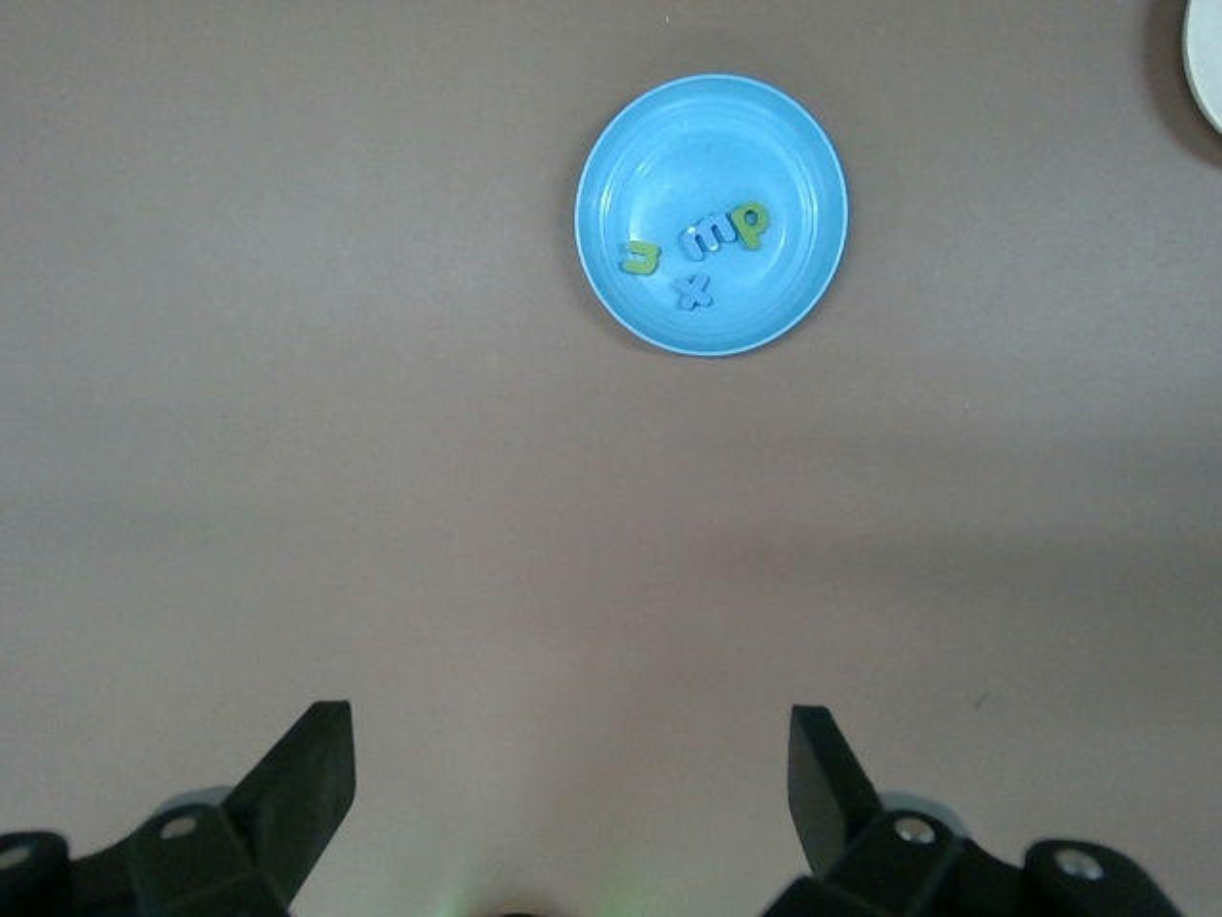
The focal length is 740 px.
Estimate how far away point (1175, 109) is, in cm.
53.8
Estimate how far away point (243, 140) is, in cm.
56.9
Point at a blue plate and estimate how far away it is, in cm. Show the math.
Position in the image: (711, 220)
Edges: (711, 75), (711, 354)
Apparent span = 354 - 75 = 279 px
True span ≈ 19.8 cm
Depth = focal length × true span / apparent span = 740 × 19.8 / 279 = 52.5 cm
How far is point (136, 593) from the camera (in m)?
0.642
